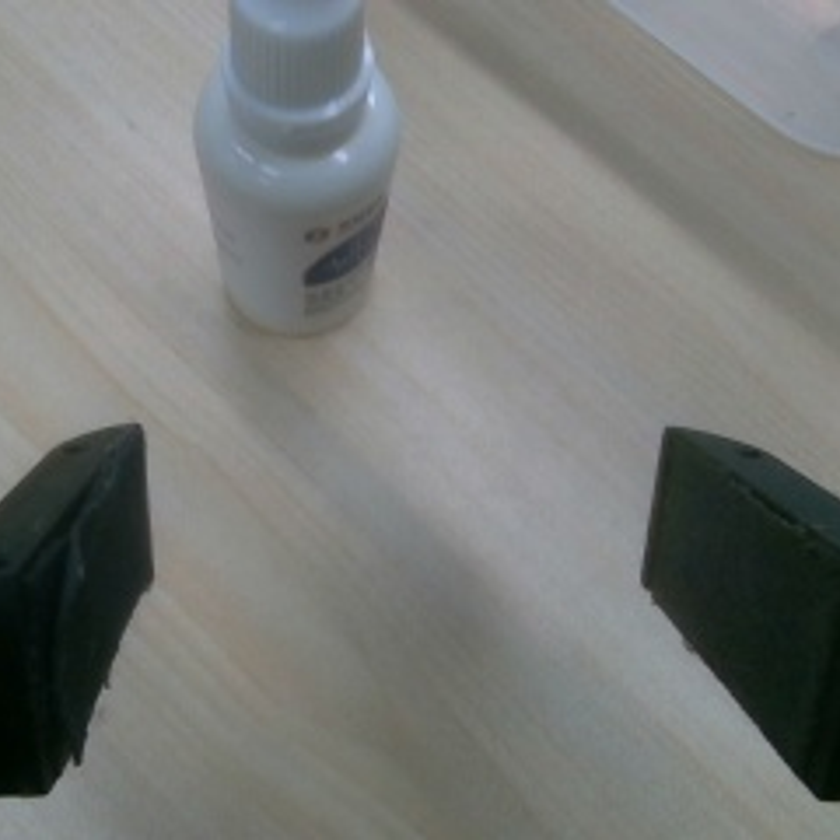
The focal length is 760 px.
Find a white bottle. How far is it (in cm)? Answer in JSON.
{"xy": [295, 113], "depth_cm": 9.7}
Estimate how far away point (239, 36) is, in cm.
9.0
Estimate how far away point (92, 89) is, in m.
0.168
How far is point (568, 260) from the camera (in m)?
0.161
